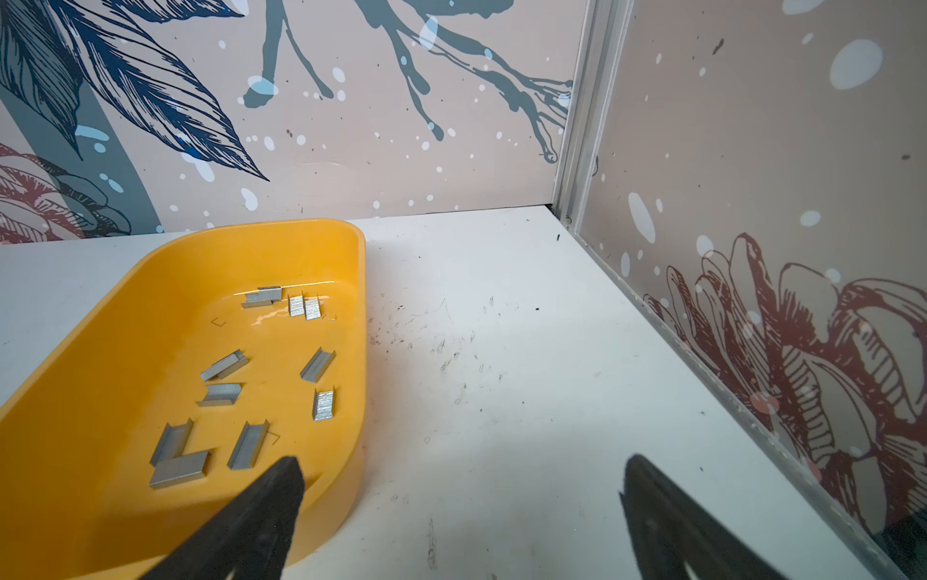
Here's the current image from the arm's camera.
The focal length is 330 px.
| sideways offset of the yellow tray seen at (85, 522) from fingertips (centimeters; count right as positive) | -18.9 |
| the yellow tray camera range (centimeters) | 16.4 |
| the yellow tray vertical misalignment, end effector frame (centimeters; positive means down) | 8.7 |
